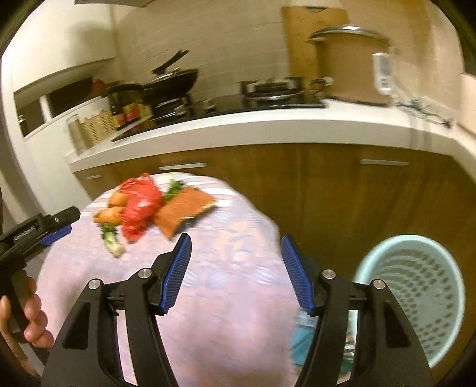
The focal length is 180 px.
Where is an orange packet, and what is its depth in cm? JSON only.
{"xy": [181, 210], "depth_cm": 28.2}
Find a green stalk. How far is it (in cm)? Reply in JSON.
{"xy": [112, 238], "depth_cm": 26.8}
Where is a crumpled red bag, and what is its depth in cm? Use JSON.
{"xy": [140, 205], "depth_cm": 28.2}
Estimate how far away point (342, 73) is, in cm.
35.4
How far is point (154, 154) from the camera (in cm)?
44.1
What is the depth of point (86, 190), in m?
0.69
